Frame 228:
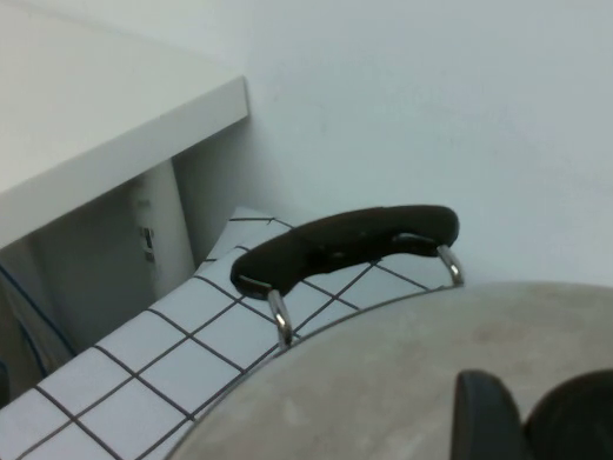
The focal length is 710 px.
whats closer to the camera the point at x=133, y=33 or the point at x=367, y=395 Closer: the point at x=367, y=395
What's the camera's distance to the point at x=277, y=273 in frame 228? 0.234 metres, roughly.
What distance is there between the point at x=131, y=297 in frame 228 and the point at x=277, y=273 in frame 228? Approximately 0.482 metres.
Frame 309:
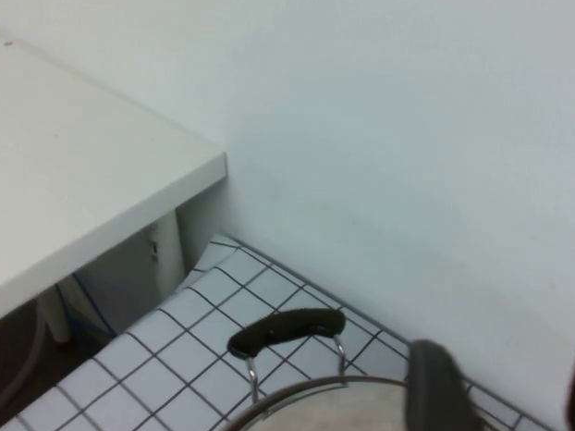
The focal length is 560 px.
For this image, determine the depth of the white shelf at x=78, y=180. The camera is 0.583 metres from the white shelf at x=78, y=180.
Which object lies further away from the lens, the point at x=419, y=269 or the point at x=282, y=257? The point at x=282, y=257 is farther.
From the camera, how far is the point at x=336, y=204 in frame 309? The point at x=336, y=204 in frame 309 sits about 0.549 metres away.
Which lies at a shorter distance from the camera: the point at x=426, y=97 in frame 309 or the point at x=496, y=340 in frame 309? It's the point at x=426, y=97 in frame 309.
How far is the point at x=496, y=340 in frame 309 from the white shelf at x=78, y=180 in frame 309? It's about 0.435 metres.
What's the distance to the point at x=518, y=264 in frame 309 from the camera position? The depth is 0.445 metres.
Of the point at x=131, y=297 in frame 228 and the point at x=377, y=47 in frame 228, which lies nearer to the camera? The point at x=377, y=47 in frame 228 is nearer the lens.
